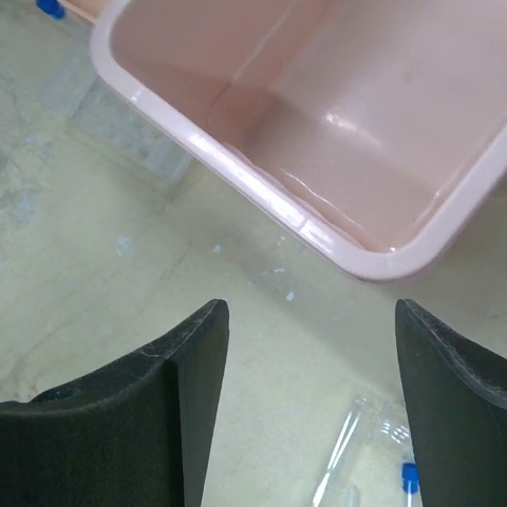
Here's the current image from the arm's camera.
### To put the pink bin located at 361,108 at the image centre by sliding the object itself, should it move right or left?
Left

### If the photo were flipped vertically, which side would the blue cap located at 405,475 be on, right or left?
Right

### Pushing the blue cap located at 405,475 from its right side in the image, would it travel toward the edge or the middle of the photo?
The middle

